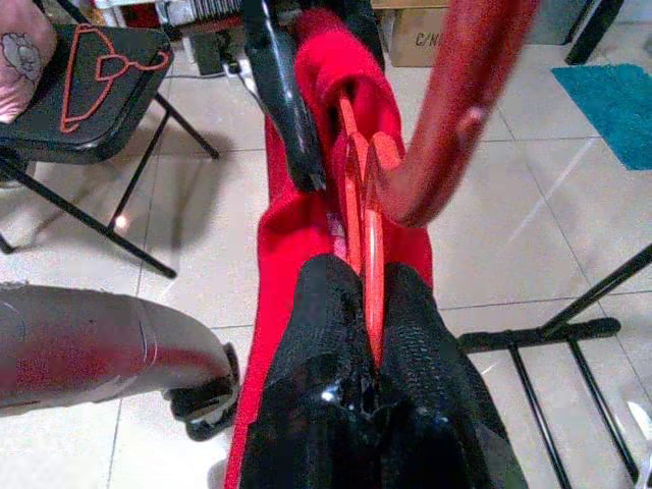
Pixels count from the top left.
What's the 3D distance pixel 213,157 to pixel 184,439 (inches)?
about 29.1 inches
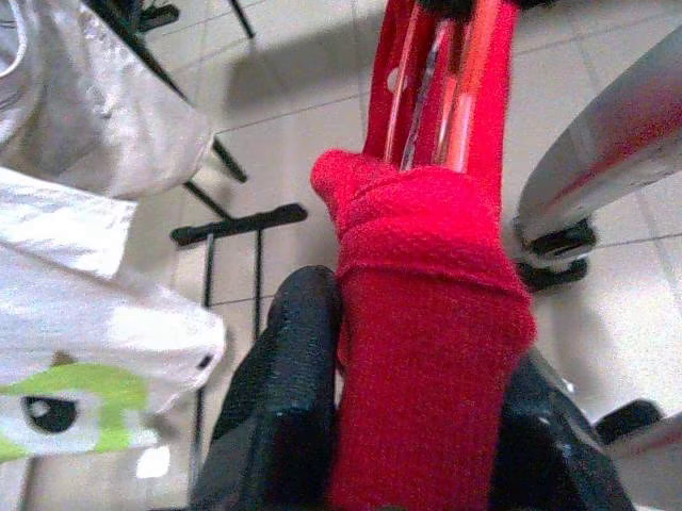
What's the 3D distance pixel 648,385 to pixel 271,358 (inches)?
about 35.1 inches
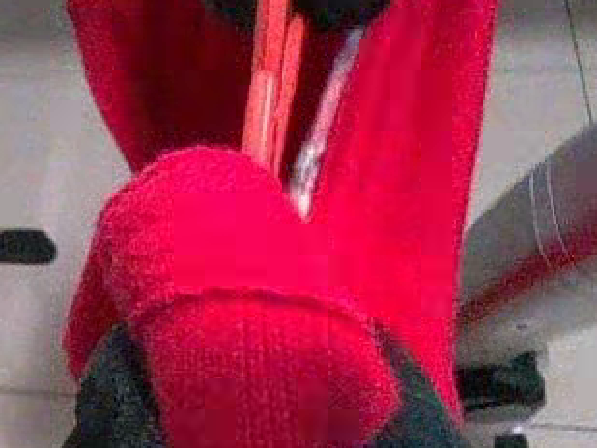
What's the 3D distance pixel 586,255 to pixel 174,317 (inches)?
about 15.2 inches
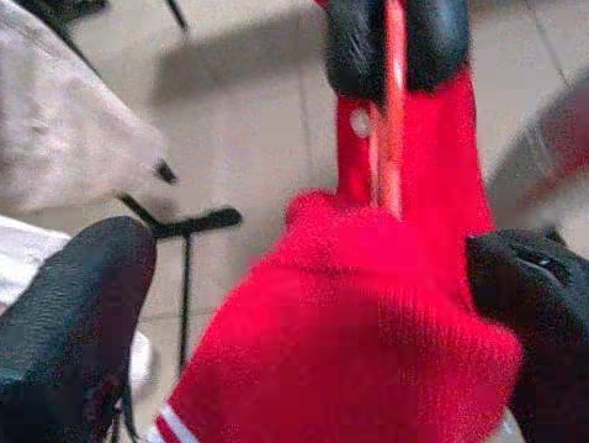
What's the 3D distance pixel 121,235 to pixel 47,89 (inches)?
about 26.5 inches
